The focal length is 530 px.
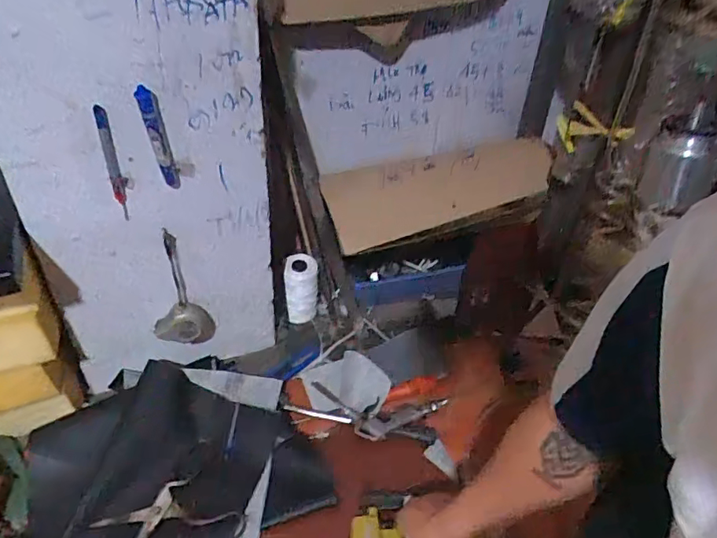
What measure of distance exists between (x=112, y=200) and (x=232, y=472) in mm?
421

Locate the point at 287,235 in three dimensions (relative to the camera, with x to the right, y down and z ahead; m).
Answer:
(-0.146, -0.068, 1.080)

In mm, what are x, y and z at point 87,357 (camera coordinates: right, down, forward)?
(-424, 138, 825)

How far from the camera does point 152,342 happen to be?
0.862 metres

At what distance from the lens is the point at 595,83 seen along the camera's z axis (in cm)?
81.4

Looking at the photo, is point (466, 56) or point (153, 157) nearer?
point (153, 157)

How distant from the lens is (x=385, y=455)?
81.7 centimetres

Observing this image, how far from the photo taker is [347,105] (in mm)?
953

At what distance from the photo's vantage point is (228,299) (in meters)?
0.878

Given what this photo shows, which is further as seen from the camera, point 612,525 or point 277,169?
point 277,169

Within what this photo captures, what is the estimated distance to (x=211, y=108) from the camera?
673 millimetres

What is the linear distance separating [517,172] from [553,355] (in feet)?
1.209

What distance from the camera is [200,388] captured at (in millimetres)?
834

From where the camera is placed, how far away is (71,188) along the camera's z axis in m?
0.661

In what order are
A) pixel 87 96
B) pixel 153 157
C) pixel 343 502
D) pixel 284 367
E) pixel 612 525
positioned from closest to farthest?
pixel 612 525 → pixel 87 96 → pixel 153 157 → pixel 343 502 → pixel 284 367

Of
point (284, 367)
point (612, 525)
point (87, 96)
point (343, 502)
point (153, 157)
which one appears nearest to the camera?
point (612, 525)

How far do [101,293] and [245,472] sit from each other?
1.104 feet

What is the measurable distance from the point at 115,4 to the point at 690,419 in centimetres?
63.7

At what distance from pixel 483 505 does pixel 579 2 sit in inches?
35.05

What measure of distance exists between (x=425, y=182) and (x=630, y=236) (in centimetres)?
36.5

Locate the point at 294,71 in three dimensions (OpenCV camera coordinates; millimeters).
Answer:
(-104, -319, 855)

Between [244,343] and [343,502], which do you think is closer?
[343,502]

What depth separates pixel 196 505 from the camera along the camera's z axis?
28.85 inches
